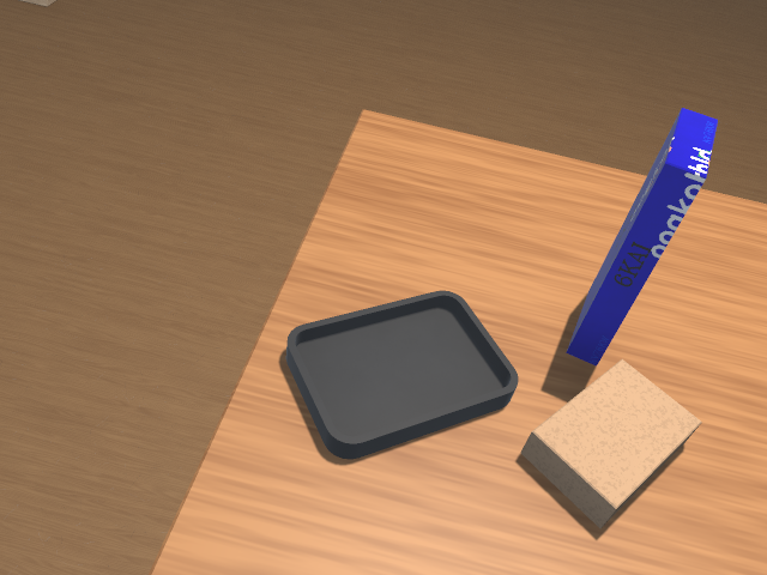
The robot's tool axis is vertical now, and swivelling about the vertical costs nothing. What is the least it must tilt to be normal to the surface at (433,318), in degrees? 0°
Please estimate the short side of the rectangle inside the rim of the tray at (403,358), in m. 0.082 metres
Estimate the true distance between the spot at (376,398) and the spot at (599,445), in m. 0.130 metres
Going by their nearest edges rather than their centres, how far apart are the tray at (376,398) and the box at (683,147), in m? 0.054 metres
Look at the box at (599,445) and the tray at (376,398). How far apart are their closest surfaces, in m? 0.028 metres
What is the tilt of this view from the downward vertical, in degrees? 46°
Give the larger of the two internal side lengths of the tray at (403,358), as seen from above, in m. 0.118 metres
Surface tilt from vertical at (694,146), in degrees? 90°
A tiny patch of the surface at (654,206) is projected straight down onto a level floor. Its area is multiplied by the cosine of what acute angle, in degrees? 90°
